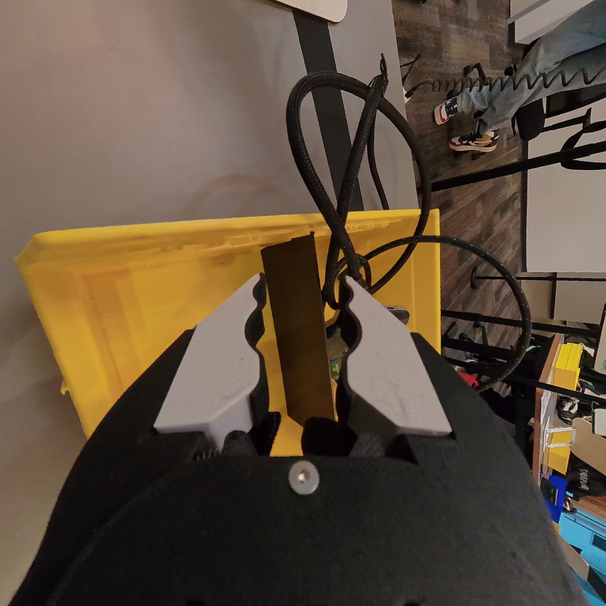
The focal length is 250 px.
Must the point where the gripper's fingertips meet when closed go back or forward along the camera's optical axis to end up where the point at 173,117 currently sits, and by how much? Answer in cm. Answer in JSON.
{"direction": "forward", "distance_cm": 3.3}

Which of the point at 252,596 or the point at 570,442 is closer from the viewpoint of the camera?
the point at 252,596

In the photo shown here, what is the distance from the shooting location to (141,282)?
18.1 centimetres

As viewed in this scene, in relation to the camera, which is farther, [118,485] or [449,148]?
[449,148]

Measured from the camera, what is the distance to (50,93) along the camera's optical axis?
0.478 ft

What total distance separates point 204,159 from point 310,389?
214 millimetres

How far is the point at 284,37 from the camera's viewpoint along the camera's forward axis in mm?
235

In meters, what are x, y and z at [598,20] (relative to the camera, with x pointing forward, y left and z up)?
(1.194, -1.389, 1.324)

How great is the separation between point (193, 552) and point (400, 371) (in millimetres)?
62

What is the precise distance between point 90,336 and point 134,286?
0.190 feet

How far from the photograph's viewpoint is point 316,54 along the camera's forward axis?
260 millimetres

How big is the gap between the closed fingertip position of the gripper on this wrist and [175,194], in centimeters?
12.4

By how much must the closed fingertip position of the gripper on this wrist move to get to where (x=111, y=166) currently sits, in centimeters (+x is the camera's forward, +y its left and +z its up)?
(1.3, 12.6, 7.4)

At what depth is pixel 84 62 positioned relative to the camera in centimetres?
15.3

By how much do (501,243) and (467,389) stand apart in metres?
3.90

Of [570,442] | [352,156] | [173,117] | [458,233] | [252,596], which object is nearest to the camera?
[252,596]

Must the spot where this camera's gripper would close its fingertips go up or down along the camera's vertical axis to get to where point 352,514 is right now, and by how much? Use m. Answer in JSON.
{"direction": "down", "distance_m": 0.052}

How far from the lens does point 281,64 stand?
0.24 m

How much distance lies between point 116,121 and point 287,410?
28.3 centimetres

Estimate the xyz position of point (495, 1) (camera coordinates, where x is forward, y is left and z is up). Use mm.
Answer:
(2223, -1684, 2636)

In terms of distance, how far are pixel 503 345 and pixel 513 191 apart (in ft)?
6.74

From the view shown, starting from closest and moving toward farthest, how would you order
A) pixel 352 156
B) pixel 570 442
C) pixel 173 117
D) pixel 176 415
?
pixel 176 415, pixel 352 156, pixel 173 117, pixel 570 442

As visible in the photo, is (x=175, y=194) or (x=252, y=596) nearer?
(x=252, y=596)

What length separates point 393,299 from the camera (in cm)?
30.5

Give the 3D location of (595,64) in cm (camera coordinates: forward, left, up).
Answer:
(128.8, -147.9, 120.6)

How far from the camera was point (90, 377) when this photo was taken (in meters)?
0.13

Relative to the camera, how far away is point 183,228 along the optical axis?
0.10m
